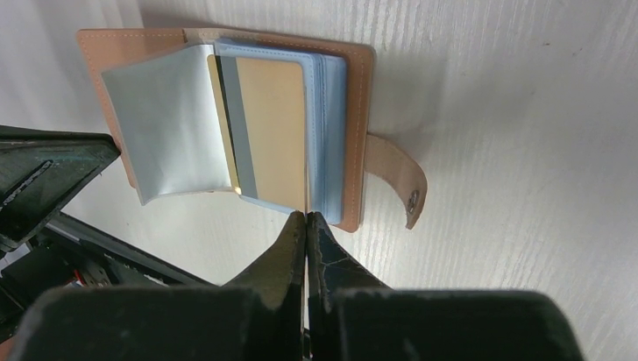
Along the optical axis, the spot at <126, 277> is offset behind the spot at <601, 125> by 30.3 centimeters.
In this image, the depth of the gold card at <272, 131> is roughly 19.2 centimeters.
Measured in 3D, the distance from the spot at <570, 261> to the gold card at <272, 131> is 15.0 centimeters.
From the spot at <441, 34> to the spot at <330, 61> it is 4.6 centimeters.
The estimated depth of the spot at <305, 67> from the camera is 16.4 centimeters.
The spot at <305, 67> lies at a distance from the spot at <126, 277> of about 38.8 centimeters.
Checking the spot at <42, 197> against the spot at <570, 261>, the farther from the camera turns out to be the spot at <42, 197>.
